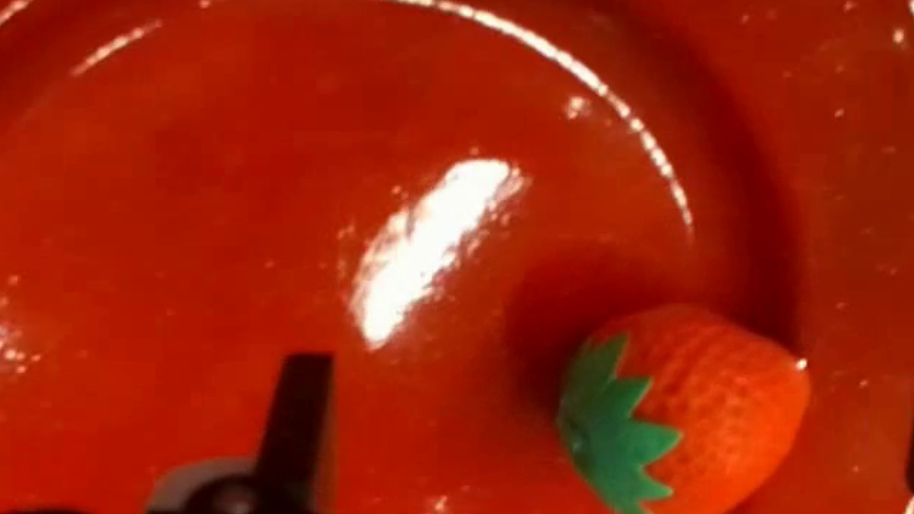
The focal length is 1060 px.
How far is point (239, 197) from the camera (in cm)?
19.6
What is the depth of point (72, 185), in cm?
18.8
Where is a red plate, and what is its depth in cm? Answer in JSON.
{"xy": [173, 74], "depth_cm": 18.4}
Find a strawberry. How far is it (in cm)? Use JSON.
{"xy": [684, 400], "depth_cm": 19.3}
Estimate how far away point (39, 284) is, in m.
0.20
